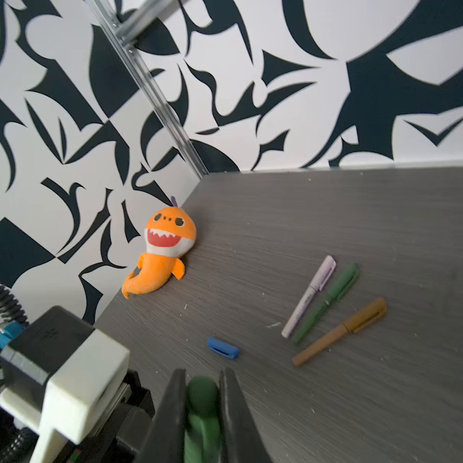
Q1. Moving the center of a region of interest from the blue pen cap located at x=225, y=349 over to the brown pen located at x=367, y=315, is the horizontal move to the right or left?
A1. right

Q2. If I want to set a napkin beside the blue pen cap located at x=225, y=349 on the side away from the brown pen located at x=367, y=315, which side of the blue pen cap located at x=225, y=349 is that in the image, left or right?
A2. left

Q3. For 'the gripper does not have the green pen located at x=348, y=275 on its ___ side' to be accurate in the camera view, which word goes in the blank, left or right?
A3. left

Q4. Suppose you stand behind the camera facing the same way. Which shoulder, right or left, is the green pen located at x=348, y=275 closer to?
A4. right

